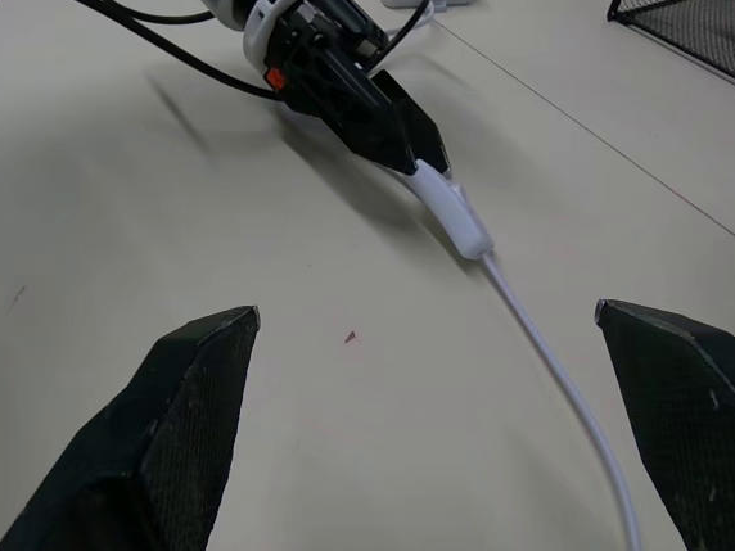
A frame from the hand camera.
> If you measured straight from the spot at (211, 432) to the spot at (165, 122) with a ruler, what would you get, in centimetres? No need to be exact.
28 centimetres
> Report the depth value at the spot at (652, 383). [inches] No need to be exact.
3 inches
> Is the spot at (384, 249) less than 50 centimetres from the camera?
Yes
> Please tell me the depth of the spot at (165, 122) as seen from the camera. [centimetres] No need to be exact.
31 centimetres
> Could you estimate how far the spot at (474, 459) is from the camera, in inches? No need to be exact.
8 inches
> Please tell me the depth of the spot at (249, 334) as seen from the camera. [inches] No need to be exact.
4 inches
